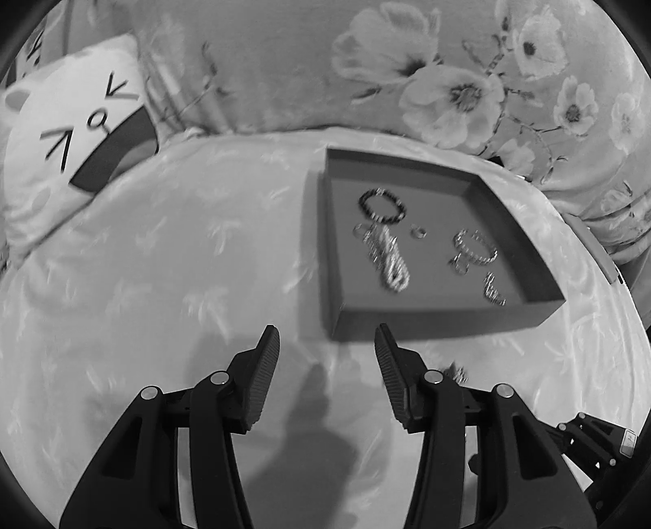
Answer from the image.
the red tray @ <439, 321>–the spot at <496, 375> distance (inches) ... 3.5
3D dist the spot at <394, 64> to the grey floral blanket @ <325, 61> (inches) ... 4.7
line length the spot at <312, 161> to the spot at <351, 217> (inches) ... 5.3
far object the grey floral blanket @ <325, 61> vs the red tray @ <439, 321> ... grey floral blanket
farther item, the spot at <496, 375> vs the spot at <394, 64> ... spot at <394, 64>
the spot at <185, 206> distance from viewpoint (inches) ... 10.5
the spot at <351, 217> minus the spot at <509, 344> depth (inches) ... 3.7
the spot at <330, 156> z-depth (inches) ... 12.1
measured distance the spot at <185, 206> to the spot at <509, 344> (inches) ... 15.2
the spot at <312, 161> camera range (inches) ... 13.9
